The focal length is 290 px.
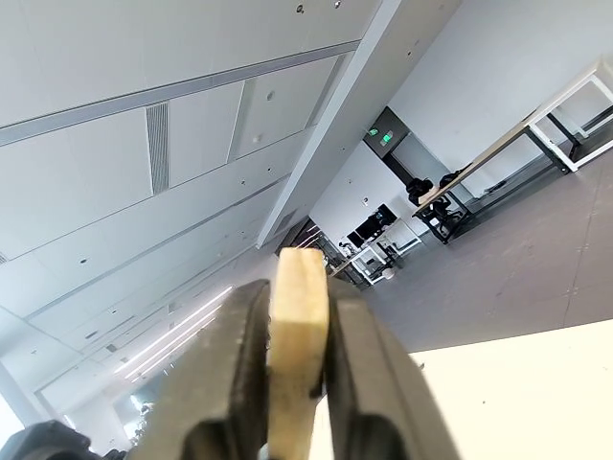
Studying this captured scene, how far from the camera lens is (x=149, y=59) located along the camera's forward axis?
5.253ft

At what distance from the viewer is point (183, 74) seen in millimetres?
1801

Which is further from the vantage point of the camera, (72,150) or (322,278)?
(72,150)

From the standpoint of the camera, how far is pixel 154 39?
5.027 ft

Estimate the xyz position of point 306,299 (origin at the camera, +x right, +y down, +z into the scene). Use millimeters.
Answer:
(1, 12, 75)

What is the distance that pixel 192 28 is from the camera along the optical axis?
161.9 cm

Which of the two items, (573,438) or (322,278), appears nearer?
(322,278)

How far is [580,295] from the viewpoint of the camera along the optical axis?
1503 millimetres

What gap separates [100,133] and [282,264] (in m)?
2.177

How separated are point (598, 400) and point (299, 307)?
0.378 meters

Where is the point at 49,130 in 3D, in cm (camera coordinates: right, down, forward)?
(-135.7, -65.5, 154.1)

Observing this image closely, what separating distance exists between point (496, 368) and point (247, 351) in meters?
0.476

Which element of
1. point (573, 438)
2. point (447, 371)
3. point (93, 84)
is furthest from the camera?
point (93, 84)

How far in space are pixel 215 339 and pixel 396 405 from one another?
3.9 cm

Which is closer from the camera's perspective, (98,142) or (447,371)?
(447,371)

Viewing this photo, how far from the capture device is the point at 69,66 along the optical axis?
137.1 centimetres

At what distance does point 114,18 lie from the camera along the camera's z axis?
1335 mm

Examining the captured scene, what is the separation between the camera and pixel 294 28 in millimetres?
2105

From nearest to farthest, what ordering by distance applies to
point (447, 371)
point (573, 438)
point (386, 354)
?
1. point (386, 354)
2. point (573, 438)
3. point (447, 371)

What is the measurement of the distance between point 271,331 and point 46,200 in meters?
2.438

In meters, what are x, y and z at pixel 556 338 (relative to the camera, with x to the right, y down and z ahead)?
(0.330, 0.111, 0.375)

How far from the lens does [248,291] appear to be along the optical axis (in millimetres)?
77

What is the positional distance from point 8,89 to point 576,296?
2.953 meters
